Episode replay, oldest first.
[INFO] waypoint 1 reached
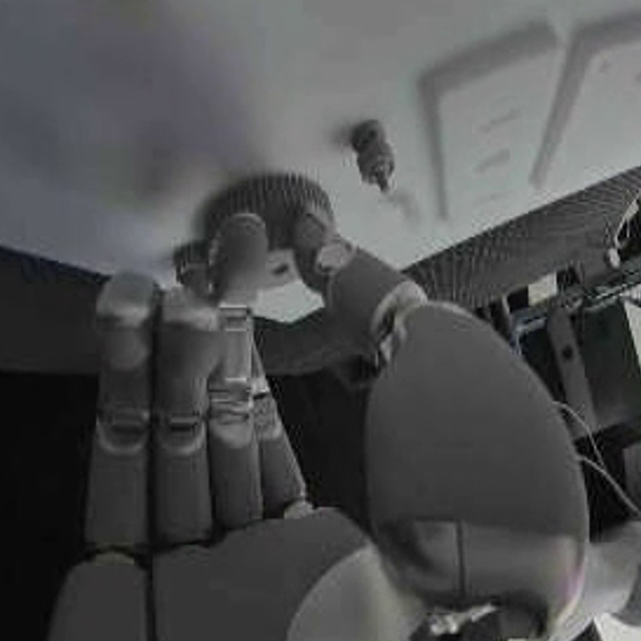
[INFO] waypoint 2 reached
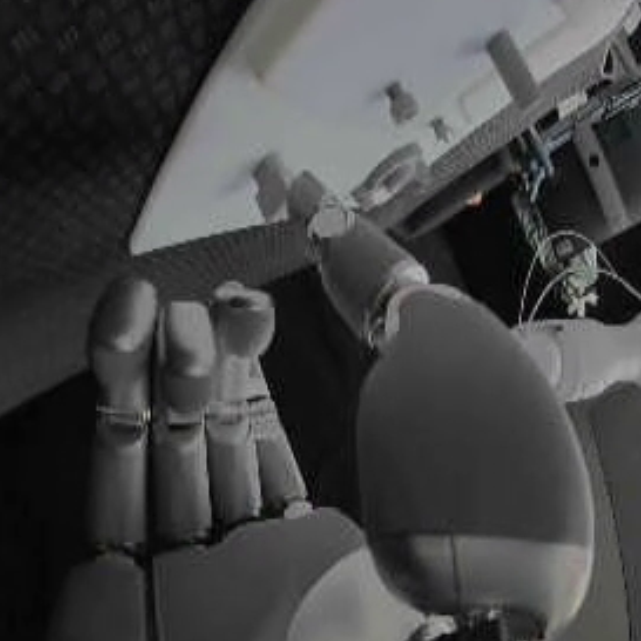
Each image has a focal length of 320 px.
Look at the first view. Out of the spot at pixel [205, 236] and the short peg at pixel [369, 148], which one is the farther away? The spot at pixel [205, 236].
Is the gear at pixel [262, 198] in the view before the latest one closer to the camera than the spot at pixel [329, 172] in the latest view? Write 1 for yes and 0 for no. 1
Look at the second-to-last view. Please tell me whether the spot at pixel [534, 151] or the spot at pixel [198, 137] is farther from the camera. The spot at pixel [534, 151].
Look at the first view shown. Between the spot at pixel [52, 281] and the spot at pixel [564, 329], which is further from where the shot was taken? The spot at pixel [564, 329].
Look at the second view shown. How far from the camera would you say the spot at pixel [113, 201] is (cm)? About 11.6 centimetres.
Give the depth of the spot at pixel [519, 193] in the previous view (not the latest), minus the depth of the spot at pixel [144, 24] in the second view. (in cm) 11.6 centimetres.
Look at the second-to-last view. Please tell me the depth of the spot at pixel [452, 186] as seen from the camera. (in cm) About 15.1 centimetres.
